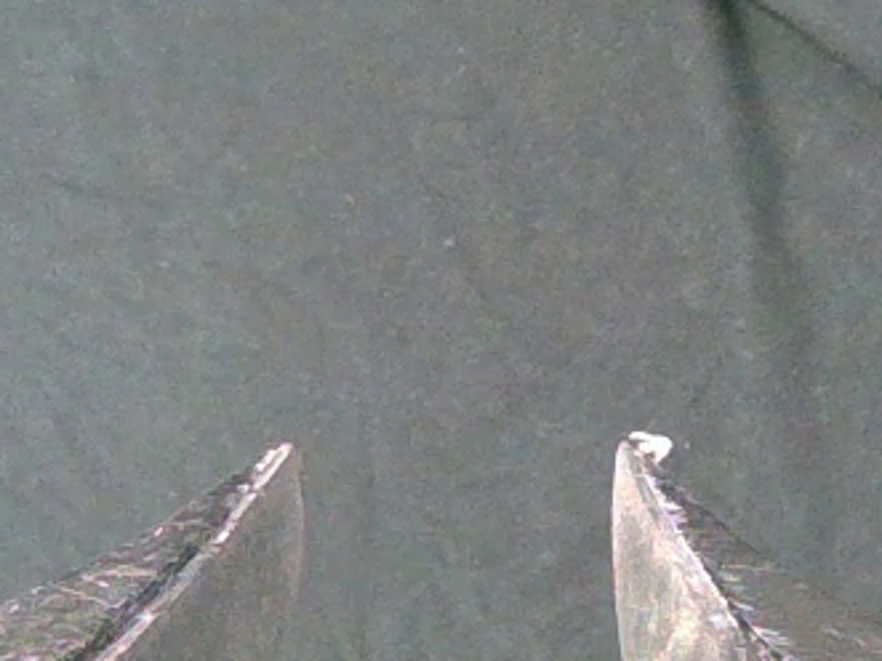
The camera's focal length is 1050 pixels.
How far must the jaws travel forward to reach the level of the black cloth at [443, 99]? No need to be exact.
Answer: Approx. 17 centimetres.
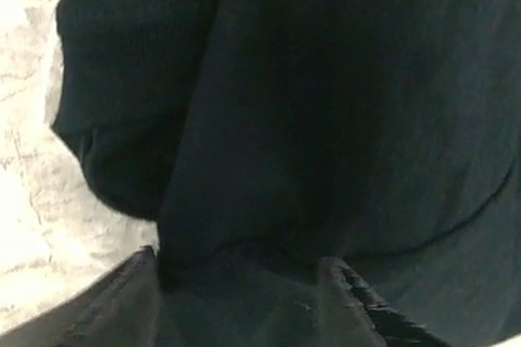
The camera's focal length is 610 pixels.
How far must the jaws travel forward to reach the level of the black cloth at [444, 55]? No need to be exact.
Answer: Approx. 4 centimetres.
